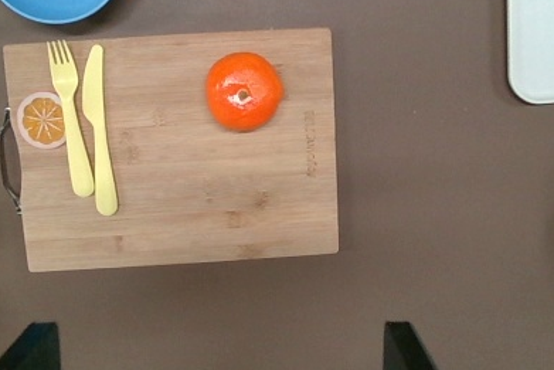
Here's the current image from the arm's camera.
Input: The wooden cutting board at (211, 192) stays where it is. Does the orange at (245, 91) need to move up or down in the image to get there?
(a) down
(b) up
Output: a
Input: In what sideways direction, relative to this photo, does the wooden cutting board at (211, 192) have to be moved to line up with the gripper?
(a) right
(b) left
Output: a
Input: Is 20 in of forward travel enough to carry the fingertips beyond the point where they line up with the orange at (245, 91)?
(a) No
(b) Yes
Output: b
